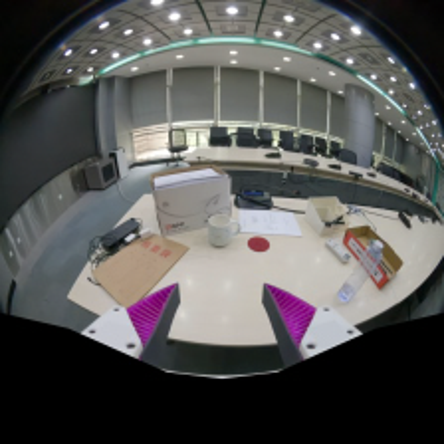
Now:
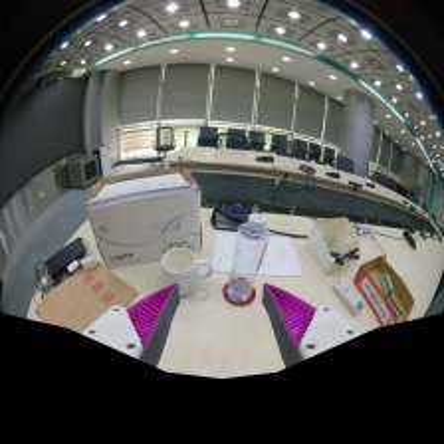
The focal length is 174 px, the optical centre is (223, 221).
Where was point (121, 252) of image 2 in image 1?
[176, 222]
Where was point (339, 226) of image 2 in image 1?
[330, 203]
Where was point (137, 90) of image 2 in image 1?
[146, 94]
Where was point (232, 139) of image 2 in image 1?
[242, 138]
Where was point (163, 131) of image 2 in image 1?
[175, 133]
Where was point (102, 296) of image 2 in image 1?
[160, 253]
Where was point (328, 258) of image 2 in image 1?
[320, 224]
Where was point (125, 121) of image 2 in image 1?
[137, 125]
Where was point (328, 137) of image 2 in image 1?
[333, 131]
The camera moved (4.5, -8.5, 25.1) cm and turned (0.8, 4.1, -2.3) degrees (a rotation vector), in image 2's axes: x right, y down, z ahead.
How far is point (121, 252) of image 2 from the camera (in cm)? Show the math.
In image 1: (176, 222)
Lens distortion: too large to triangulate
Depth: about 42.7 cm
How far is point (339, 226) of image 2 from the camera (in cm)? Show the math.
In image 1: (330, 203)
Lens distortion: too large to triangulate
Depth: about 61.8 cm
